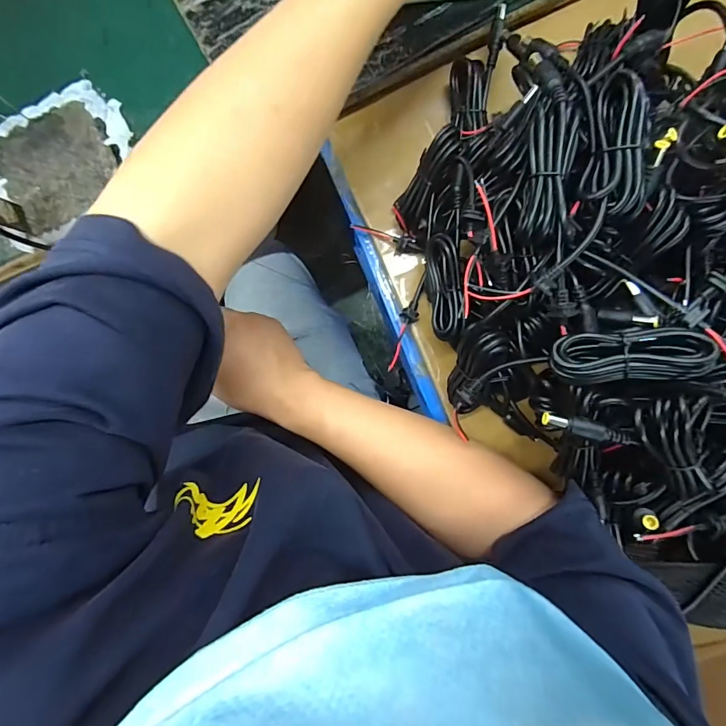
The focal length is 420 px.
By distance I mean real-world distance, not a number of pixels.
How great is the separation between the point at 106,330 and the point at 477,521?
0.26 m

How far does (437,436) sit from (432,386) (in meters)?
0.06

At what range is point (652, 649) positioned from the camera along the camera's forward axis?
0.785 feet

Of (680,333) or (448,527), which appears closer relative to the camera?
(680,333)

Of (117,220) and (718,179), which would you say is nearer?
(117,220)

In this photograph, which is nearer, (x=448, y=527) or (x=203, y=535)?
(x=203, y=535)

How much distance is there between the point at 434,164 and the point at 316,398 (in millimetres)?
210

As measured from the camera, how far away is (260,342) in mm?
360

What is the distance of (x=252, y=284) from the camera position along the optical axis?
57.6cm

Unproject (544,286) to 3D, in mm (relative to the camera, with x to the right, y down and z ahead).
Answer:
(112, -47, 250)

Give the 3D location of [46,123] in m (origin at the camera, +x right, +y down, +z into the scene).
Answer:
(-0.289, -0.219, 0.371)

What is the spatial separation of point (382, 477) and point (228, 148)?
24.3 cm

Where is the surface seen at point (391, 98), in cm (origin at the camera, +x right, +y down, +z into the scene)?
(2.7, -24.5, 36.7)

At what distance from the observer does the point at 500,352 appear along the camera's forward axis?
288mm

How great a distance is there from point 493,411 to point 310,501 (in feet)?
0.60

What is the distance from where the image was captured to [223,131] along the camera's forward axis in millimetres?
208

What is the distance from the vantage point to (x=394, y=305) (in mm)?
378

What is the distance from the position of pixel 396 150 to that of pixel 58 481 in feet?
1.16

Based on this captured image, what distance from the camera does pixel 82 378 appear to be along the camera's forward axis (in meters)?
0.17

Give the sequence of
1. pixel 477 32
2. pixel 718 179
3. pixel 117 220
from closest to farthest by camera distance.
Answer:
pixel 117 220, pixel 718 179, pixel 477 32

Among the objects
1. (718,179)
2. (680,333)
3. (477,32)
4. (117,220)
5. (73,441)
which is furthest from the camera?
(477,32)

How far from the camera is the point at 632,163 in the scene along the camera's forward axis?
0.762ft

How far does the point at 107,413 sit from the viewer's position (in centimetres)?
17.5
